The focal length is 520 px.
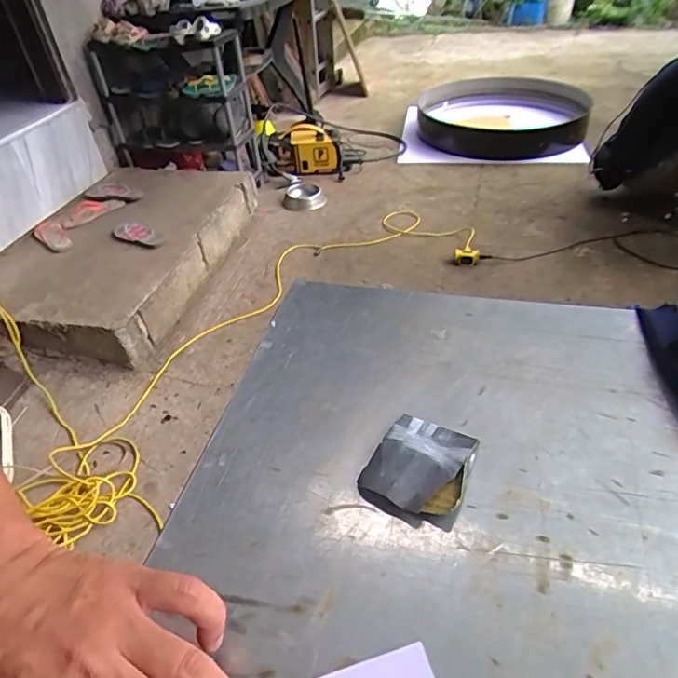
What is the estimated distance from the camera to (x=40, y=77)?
220.4 centimetres

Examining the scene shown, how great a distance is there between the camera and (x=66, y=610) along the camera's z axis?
0.228 meters

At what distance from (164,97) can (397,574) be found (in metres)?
2.536

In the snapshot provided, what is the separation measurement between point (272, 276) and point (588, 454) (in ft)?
5.624

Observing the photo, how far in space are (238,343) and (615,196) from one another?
1.564 meters

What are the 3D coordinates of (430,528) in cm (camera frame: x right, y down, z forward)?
(5.4, 11.3, 31.0)

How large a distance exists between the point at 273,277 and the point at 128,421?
30.81 inches

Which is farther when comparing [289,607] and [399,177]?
[399,177]

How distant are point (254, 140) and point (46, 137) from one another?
36.78 inches

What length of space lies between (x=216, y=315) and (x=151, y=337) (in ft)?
0.778

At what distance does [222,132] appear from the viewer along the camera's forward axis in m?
2.260

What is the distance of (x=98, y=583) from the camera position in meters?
0.241

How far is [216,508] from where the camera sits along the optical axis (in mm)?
328

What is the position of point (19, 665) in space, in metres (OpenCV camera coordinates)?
(-0.129, 0.132, 0.211)

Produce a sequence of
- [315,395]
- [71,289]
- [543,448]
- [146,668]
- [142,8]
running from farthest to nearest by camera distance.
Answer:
[142,8]
[71,289]
[315,395]
[543,448]
[146,668]

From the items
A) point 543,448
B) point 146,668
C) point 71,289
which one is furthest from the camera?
point 71,289

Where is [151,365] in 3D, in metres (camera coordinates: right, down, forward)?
(-0.574, 0.081, 1.595)

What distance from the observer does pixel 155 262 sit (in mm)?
1701

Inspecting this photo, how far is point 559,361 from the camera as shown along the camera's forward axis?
40.1cm

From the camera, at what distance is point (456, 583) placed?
0.283 meters

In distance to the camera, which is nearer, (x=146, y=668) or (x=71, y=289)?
(x=146, y=668)

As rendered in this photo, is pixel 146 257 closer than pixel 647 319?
No

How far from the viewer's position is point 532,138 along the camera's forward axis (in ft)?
7.446
